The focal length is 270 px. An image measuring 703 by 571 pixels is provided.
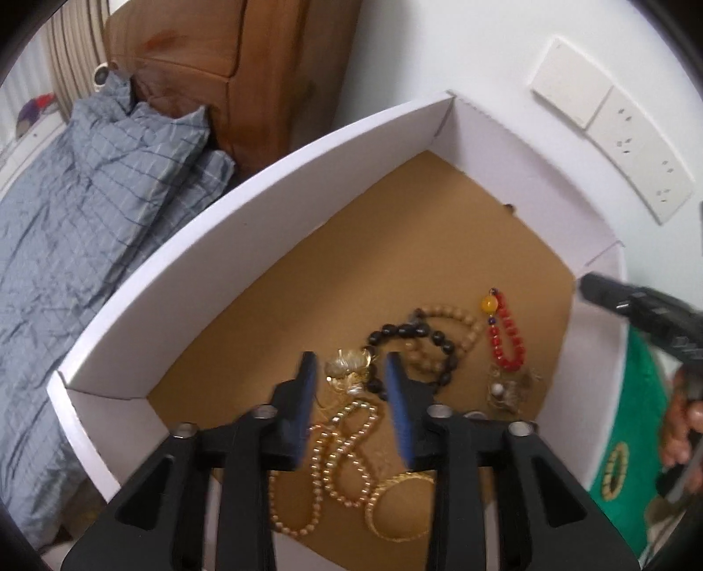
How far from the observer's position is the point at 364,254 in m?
0.248

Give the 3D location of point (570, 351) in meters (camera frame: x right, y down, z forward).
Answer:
(0.252, 0.069, 0.225)

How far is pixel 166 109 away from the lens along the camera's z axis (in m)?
0.542

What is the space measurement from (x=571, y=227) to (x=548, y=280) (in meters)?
0.083

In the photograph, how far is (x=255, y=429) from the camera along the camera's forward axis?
0.211 feet

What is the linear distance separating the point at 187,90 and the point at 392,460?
2.471ft

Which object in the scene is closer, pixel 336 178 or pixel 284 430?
pixel 284 430

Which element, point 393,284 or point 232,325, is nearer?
point 232,325

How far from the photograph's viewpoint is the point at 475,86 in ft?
0.828

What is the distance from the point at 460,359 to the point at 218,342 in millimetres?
205

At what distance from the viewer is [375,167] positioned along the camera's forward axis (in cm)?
25.2

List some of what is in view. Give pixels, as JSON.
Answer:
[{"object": "gold filigree pendant", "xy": [349, 367]}, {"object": "red beaded bracelet", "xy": [505, 334]}]

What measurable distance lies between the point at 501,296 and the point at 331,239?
0.185 m

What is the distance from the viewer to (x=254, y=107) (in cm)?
33.2

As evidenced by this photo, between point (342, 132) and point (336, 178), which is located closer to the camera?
point (342, 132)

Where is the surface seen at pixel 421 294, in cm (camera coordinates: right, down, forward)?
(6.6, 0.4, 24.1)

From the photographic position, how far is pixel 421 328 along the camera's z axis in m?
0.212

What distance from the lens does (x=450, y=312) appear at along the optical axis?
23.4 cm
